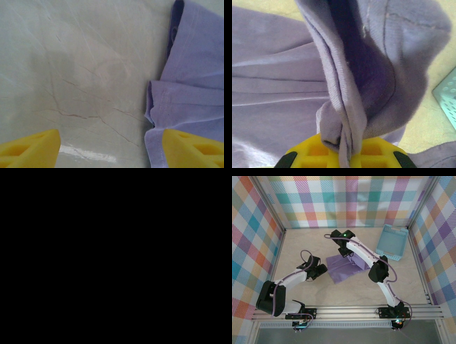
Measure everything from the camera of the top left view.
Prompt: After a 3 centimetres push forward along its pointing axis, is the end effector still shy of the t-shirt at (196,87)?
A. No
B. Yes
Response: B.

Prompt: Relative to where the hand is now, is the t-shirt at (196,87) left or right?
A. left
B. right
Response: B.

